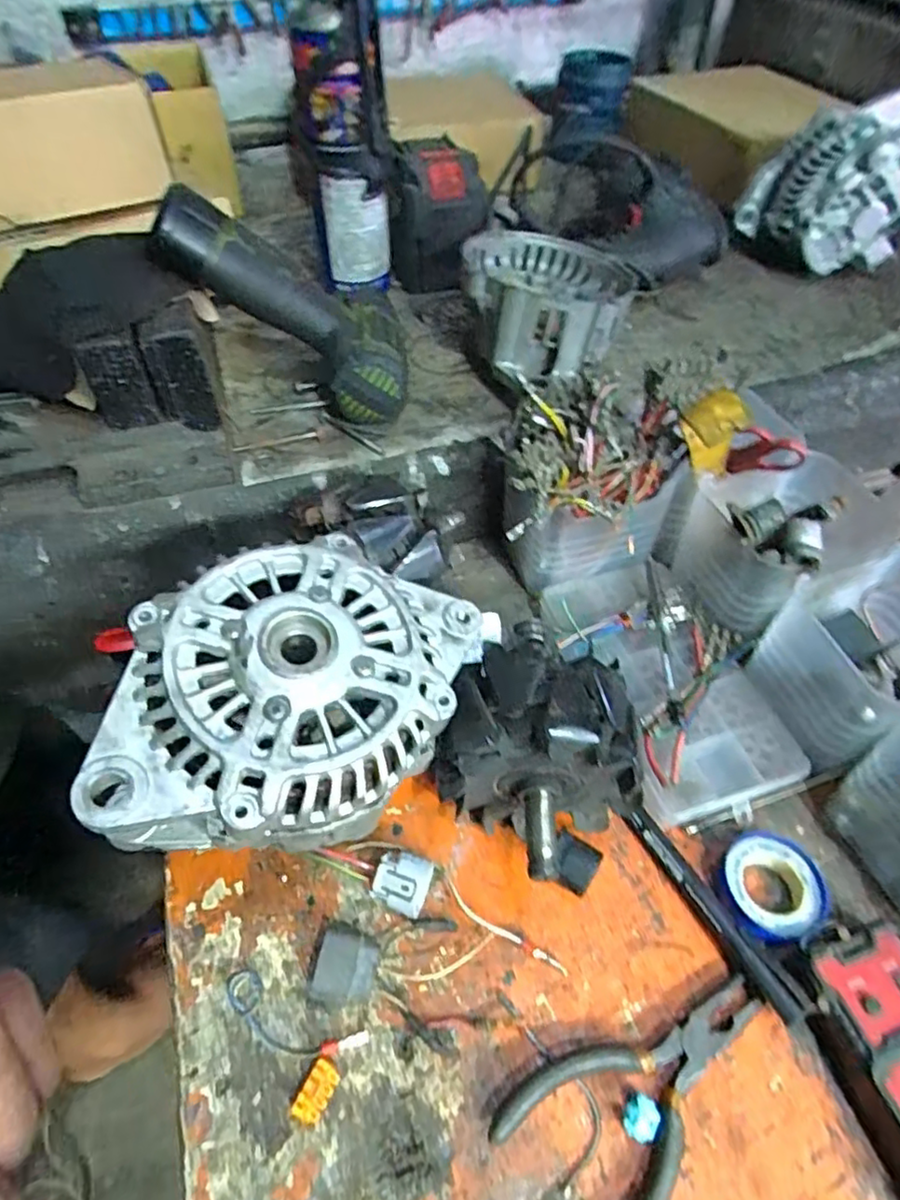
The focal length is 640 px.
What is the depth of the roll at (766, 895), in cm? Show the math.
Endpoints: (717, 888), (826, 888)
True size ≈ 5.7 cm
Apparent size = 826 - 717 = 109 px
Depth = focal length × true size / apparent size = 640 × 5.7 / 109 = 33.5 cm
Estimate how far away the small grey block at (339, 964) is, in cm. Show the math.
Endpoints: (342, 922), (342, 1007)
True size ≈ 4.2 cm
Apparent size = 1007 - 922 = 85 px
Depth = focal length × true size / apparent size = 640 × 4.2 / 85 = 31.6 cm
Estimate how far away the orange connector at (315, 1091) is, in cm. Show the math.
Endpoints: (332, 1059), (299, 1124)
True size ≈ 3.2 cm
Apparent size = √((332 - 299)² + (1124 - 1059)²) = 73 px
Depth = focal length × true size / apparent size = 640 × 3.2 / 73 = 28.1 cm
